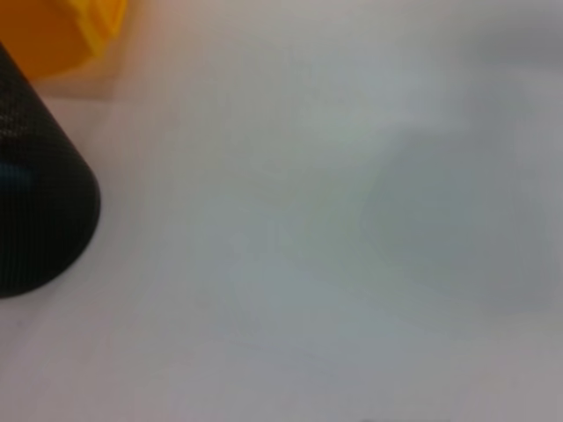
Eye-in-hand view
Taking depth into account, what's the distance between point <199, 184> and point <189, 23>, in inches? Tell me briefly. Best guess: 4.0 in.
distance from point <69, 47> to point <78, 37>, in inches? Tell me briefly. Best guess: 0.4 in.
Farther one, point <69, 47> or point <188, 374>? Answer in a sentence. I'd go with point <69, 47>.
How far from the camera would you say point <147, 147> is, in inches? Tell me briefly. 10.3 in.
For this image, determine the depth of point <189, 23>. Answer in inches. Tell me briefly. 11.6 in.
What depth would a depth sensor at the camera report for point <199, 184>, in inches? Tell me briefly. Maybe 9.9 in.
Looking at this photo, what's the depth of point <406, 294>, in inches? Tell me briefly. 8.8 in, roughly.
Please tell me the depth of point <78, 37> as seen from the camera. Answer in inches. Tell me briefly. Roughly 9.4 in.
